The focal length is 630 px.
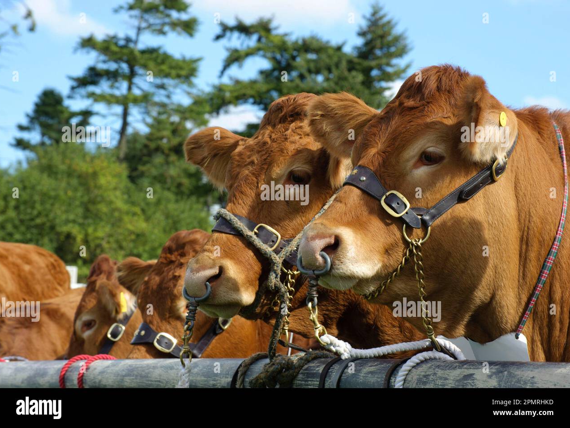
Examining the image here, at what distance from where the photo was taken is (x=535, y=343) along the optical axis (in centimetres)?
278

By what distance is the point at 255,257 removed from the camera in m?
3.37

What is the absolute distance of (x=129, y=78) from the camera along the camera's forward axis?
103 feet

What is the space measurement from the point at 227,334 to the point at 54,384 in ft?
4.54

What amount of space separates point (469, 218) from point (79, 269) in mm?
23105

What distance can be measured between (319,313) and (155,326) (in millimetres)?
1564

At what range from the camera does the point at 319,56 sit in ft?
81.5

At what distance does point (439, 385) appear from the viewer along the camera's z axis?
6.66 ft

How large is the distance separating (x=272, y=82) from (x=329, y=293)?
22548 millimetres

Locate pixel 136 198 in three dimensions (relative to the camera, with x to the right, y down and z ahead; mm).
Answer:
(-6568, -674, 27998)

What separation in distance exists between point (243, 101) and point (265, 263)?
23.5m

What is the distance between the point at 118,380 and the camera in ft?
10.9

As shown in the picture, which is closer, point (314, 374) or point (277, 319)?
point (314, 374)

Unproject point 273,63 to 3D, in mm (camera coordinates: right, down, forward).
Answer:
(-473, -6332, 26672)

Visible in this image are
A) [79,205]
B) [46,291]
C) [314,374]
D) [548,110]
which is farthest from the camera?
[79,205]

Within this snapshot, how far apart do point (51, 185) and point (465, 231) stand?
23820 mm

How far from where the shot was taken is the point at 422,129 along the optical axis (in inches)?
107

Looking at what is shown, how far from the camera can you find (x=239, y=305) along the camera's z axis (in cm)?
327

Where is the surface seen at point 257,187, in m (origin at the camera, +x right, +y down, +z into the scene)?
(-0.16, -0.15, 3.61)

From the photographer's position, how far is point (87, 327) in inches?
229

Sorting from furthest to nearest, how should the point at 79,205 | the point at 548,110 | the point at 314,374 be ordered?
the point at 79,205, the point at 548,110, the point at 314,374

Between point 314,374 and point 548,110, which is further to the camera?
point 548,110

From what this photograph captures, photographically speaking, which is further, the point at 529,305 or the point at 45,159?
the point at 45,159
